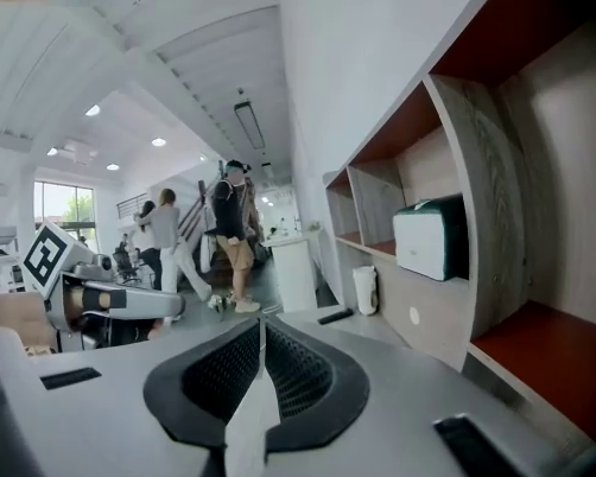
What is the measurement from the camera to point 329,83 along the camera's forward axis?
662mm

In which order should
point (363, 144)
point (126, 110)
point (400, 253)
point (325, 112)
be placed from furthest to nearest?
point (126, 110), point (325, 112), point (363, 144), point (400, 253)

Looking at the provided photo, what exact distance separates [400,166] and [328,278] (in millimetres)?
1723

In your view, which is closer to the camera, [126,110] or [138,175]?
[126,110]

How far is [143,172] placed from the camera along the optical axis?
311.0 centimetres

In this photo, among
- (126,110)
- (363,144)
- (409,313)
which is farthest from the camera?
(126,110)

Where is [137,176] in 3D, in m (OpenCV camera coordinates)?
(-3.796, -1.492, 3.082)

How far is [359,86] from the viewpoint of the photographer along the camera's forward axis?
455 mm

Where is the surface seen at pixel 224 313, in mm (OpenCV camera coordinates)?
(-846, 917, 1940)

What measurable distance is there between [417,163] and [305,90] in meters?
1.182

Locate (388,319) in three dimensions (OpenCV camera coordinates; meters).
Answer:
(0.350, 0.306, 0.634)

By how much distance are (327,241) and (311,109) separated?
44.97 inches

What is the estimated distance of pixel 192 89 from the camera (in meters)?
1.473

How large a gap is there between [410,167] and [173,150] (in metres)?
4.577

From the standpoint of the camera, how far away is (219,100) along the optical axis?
1808mm

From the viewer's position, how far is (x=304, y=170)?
7.221ft

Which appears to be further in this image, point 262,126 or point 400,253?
point 262,126

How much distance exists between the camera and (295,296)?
1496 mm

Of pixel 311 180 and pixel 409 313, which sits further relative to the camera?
pixel 311 180

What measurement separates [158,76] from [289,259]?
214.6 cm

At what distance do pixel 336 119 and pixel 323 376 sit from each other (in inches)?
36.59

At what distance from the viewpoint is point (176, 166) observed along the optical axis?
340.3 cm

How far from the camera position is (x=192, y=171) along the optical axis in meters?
3.779
